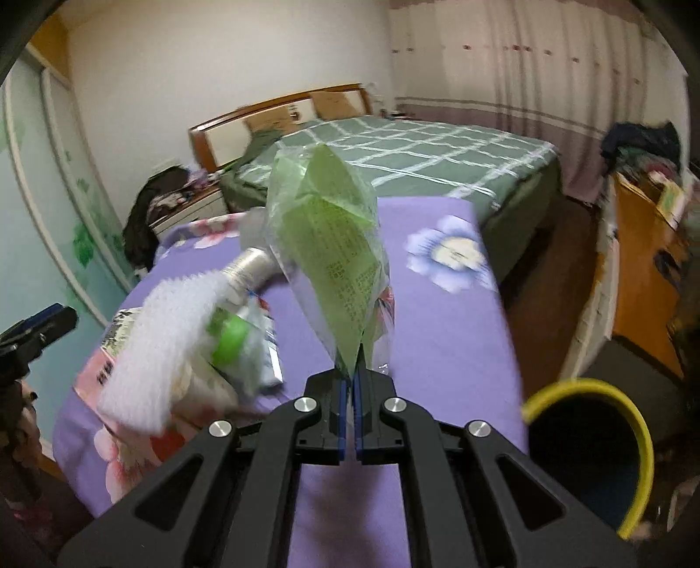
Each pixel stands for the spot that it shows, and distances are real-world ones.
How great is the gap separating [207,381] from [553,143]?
9.713 feet

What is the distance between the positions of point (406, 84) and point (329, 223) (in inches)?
140.46

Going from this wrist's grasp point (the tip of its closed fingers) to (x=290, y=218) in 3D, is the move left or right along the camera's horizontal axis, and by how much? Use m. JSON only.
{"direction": "left", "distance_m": 0.021}

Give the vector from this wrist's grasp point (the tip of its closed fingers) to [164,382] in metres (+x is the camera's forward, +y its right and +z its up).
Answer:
(0.001, -0.114, -0.023)

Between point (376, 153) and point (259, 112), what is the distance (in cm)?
135.5

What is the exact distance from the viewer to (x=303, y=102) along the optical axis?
212.2 centimetres

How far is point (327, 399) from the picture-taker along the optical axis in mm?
84

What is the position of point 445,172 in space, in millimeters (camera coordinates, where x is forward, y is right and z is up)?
(983, 405, 468)

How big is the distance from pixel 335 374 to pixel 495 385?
16.4 centimetres

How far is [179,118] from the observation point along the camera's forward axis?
1584mm

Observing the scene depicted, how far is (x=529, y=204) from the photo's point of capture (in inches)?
38.59

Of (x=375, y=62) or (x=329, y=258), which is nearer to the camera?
(x=329, y=258)

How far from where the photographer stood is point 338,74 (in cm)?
223.3

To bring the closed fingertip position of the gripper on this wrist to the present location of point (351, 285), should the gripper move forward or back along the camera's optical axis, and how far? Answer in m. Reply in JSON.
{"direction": "back", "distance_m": 0.032}

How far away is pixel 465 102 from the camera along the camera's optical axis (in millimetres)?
2211

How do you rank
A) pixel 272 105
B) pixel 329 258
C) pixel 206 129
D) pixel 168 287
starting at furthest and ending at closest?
1. pixel 272 105
2. pixel 206 129
3. pixel 168 287
4. pixel 329 258

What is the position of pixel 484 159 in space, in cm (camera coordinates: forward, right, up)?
(107.5, 66.7, 61.6)

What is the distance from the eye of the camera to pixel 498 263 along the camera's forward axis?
0.888 meters

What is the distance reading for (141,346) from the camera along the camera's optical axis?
150mm

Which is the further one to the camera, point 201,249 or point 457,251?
point 201,249

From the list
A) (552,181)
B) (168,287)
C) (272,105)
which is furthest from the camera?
(272,105)

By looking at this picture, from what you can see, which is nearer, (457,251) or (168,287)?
(168,287)

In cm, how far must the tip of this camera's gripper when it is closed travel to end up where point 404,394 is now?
10.2

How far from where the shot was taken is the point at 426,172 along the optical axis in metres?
1.018

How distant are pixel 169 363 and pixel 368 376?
0.431ft

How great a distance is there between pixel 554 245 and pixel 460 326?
1852 millimetres

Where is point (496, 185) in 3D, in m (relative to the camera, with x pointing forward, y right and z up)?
(0.818, 0.542, 0.364)
